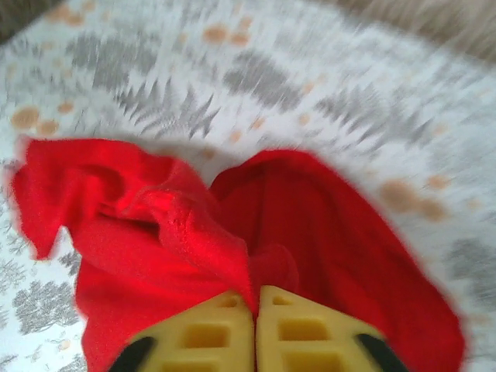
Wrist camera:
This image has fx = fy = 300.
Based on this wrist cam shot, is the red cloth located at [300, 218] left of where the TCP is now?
No.
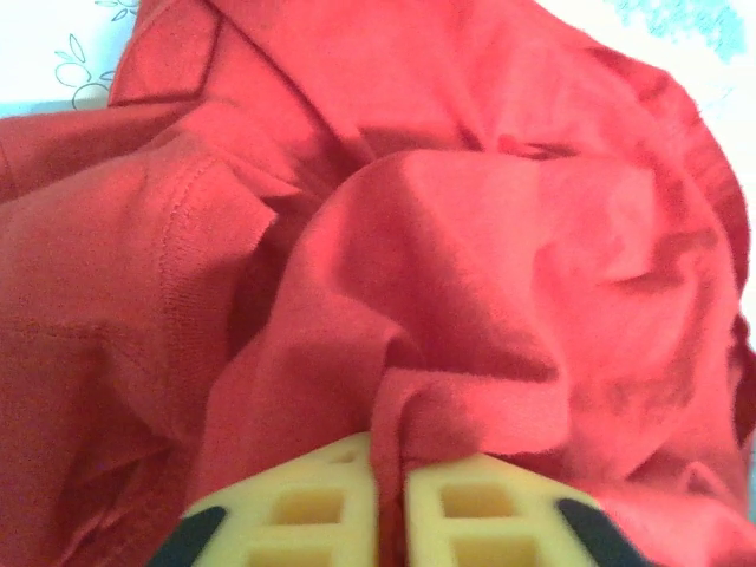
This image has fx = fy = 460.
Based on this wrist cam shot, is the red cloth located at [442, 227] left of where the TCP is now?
No.
